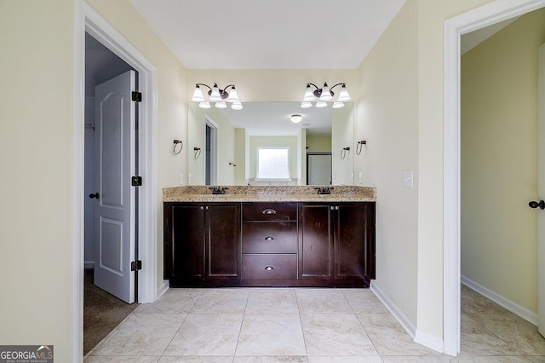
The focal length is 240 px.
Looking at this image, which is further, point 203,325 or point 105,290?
point 105,290

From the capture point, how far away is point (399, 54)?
76.5 inches

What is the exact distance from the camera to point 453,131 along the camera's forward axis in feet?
5.04

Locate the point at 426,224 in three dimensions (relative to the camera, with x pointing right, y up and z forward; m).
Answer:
(1.03, -0.29, 1.64)

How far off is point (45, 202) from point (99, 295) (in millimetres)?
1604

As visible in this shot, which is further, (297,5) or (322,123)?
(322,123)

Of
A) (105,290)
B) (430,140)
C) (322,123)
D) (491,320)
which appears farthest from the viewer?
(322,123)

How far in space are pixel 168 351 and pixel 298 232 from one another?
1.42 m

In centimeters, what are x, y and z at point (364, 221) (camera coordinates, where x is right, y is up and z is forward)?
(93, -40, 247)

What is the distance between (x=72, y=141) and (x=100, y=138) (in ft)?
4.12

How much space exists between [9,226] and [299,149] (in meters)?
2.60

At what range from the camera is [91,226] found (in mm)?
3164

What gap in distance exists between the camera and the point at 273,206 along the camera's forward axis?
98.0 inches

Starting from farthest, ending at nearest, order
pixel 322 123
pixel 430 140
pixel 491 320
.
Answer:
pixel 322 123 → pixel 491 320 → pixel 430 140

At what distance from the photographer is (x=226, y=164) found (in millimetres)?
3082

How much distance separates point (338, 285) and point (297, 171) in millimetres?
1366

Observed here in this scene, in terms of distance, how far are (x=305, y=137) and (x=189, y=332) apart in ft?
7.74

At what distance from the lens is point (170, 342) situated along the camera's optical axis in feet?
5.56

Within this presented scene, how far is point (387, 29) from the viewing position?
2.17 m

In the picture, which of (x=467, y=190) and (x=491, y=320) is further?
(x=467, y=190)

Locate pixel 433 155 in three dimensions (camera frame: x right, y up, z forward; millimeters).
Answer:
(1052, 170, 1604)

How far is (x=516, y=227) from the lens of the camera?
6.82 ft

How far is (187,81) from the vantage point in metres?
2.97
